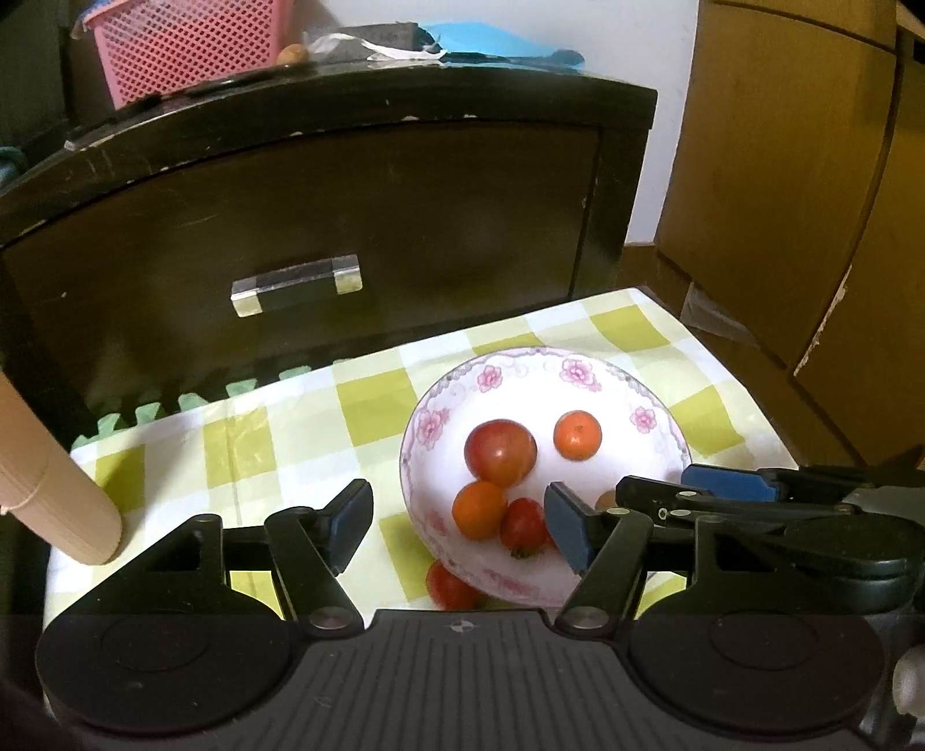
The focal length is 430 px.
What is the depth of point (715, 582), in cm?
6.2
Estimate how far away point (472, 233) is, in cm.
30.5
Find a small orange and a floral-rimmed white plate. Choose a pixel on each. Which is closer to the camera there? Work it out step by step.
Small orange: at (480, 506), depth ≈ 22.9 cm
Floral-rimmed white plate: at (531, 387), depth ≈ 31.2 cm
Depths: 22.9 < 31.2
Closer to the camera: small orange
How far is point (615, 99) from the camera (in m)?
0.247
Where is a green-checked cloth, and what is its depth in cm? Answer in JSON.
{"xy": [274, 447], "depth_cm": 28.8}
